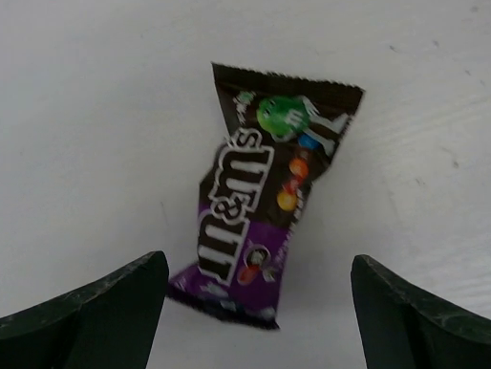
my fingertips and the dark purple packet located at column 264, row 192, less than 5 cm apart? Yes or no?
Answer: Yes
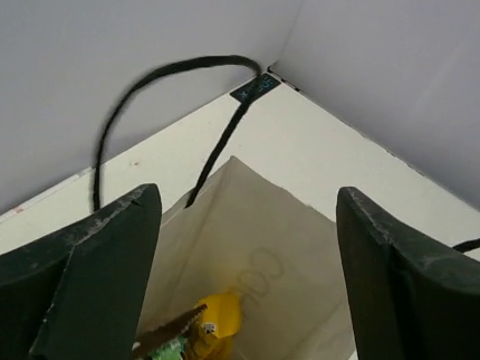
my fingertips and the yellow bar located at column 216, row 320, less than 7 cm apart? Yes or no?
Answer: No
